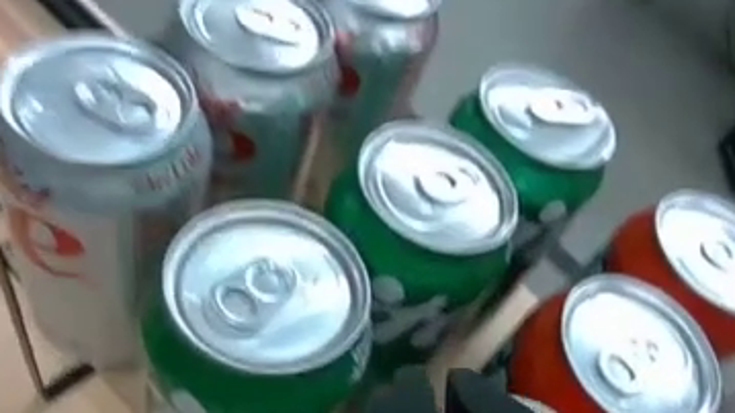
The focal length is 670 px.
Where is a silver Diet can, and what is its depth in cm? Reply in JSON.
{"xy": [250, 35], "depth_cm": 22.9}
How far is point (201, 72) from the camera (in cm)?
22.2
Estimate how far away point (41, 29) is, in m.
0.568
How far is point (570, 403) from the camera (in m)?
0.190
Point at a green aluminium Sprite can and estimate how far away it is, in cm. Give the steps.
Pixel: (254, 328)
Edges: (148, 362), (365, 362)
Size in the image = 365 - 148 = 217 px
Real size ~ 5.7 cm
Distance = focal length * real size / size in the image = 670 * 5.7 / 217 = 17.6 cm
